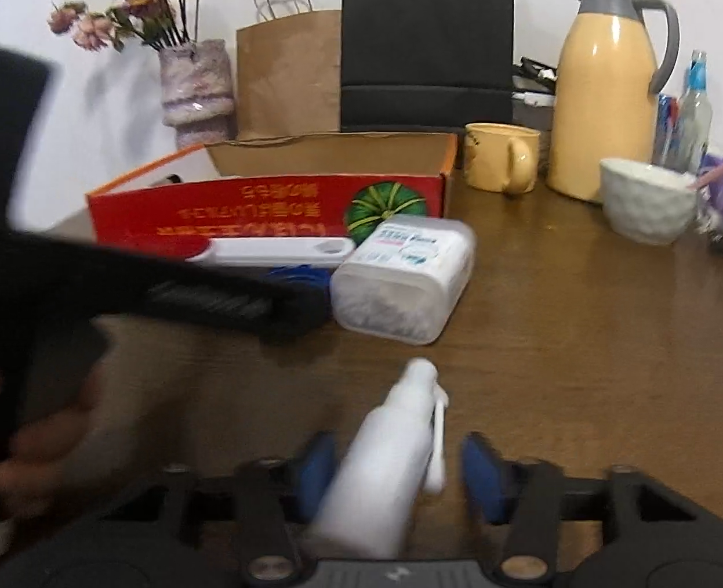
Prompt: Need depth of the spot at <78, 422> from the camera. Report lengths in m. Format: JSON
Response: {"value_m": 0.129}

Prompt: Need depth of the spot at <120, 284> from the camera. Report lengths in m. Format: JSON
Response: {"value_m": 0.119}

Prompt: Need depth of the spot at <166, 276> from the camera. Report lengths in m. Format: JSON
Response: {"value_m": 0.129}

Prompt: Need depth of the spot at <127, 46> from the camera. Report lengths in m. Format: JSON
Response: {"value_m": 0.728}

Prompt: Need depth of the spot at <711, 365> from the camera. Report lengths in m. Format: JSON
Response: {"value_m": 0.197}

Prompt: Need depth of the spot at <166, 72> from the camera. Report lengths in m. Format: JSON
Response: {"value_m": 0.621}

